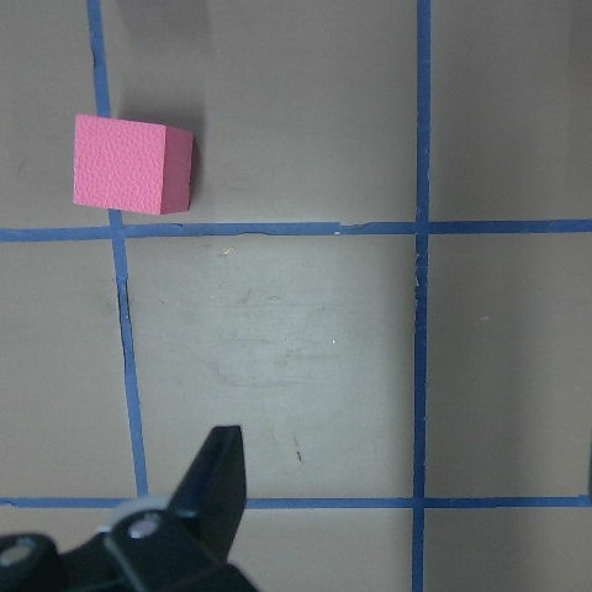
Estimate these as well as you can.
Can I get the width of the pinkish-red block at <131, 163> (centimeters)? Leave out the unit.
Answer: 7.7
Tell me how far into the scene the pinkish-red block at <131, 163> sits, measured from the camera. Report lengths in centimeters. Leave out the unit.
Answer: 38.2
